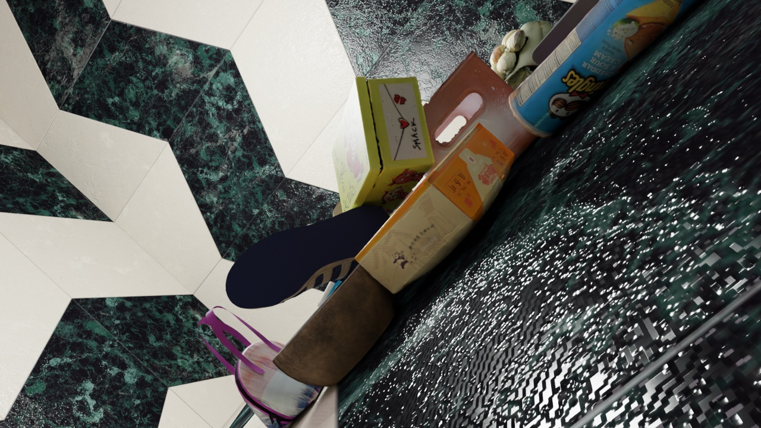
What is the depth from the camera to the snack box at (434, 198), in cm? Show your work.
Edges: (500, 141), (377, 282)
Physical size across the view ≈ 22.1 cm
Size in pixels = √((500 − 377)² + (282 − 141)²) = 187 px
Focal length ≈ 550 px
Depth = focal length × physical size / size in pixels = 550 × 22.1 / 187 = 65.0 cm
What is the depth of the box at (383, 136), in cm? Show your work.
Edges: (387, 78), (387, 211)
Physical size across the view ≈ 17.6 cm
Size in pixels = 211 − 78 = 133 px
Depth = focal length × physical size / size in pixels = 550 × 17.6 / 133 = 72.8 cm
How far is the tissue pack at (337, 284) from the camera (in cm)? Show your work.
Edges: (384, 210), (318, 305)
Physical size across the view ≈ 18.5 cm
Size in pixels = √((384 − 318)² + (305 − 210)²) = 116 px
Depth = focal length × physical size / size in pixels = 550 × 18.5 / 116 = 87.7 cm
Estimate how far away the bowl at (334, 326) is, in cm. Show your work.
Edges: (382, 286), (296, 380)
Physical size across the view ≈ 15.2 cm
Size in pixels = √((382 − 296)² + (380 − 286)²) = 127 px
Depth = focal length × physical size / size in pixels = 550 × 15.2 / 127 = 65.8 cm
